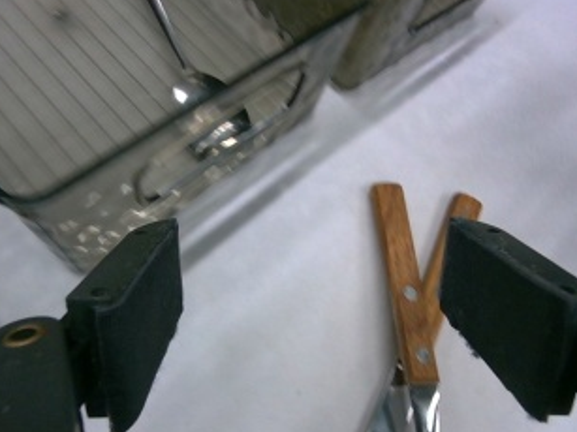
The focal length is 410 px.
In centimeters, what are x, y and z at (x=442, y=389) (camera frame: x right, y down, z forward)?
(7.0, 7.9, 18.5)

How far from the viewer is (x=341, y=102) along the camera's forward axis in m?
0.239

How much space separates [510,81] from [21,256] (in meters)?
0.308

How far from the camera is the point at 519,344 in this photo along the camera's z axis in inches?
2.88

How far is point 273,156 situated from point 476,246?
14.3cm

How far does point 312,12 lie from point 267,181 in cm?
9.3

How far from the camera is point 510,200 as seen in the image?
239 millimetres

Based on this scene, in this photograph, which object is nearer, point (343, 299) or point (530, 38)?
point (343, 299)

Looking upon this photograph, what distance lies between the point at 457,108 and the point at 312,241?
0.455 feet

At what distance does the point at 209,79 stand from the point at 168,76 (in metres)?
0.022

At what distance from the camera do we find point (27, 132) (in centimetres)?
18.7

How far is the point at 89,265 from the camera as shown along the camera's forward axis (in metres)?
0.162

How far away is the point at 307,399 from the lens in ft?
0.560

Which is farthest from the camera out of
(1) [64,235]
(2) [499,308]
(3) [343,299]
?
(3) [343,299]

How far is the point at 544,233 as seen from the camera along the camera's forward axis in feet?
0.769

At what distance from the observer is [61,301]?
0.163 meters

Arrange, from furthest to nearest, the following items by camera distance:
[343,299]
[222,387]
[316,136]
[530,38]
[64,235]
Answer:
[530,38], [316,136], [343,299], [222,387], [64,235]

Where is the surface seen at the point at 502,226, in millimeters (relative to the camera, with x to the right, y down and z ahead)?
(120, 6, 230)

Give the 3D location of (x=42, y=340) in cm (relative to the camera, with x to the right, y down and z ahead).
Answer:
(-3.7, 1.9, 6.0)

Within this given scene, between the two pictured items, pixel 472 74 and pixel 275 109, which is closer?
pixel 275 109

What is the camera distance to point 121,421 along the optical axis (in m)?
0.070

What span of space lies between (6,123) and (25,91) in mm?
20

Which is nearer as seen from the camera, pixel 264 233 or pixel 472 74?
pixel 264 233
